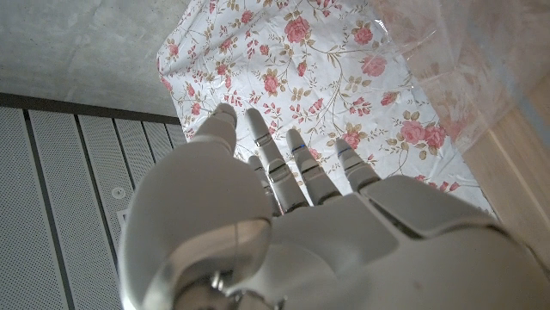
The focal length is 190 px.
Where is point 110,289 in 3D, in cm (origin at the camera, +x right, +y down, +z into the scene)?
(-82.4, 61.1, 98.2)

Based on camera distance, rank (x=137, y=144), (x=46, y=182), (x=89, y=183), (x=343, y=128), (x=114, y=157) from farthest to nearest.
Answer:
1. (x=137, y=144)
2. (x=114, y=157)
3. (x=89, y=183)
4. (x=46, y=182)
5. (x=343, y=128)

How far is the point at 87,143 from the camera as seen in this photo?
1199mm

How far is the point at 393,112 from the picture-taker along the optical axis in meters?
0.540

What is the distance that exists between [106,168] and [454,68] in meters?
1.631

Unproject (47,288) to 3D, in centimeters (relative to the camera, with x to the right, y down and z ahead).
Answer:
(-98.1, 52.0, 84.2)

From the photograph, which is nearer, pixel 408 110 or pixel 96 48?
pixel 408 110

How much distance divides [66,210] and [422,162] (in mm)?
1560

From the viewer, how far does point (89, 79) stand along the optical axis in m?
1.156

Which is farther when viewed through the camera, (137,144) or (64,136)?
(137,144)

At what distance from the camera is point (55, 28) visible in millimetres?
871

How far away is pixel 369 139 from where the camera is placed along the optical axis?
1.847 ft

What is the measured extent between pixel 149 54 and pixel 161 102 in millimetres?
494

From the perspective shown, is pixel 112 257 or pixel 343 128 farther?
pixel 112 257

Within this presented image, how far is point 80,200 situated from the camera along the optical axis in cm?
105.0

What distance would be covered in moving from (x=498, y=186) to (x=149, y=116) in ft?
6.491

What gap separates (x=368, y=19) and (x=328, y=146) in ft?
1.172

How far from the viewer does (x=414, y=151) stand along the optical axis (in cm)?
51.1

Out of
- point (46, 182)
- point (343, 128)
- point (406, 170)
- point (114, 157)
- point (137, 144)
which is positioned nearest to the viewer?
point (406, 170)

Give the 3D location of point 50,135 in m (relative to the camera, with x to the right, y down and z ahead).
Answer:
(-1.248, -0.127, 1.082)

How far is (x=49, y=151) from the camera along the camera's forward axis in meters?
1.050

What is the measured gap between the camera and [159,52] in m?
1.035

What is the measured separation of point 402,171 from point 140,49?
142.7cm
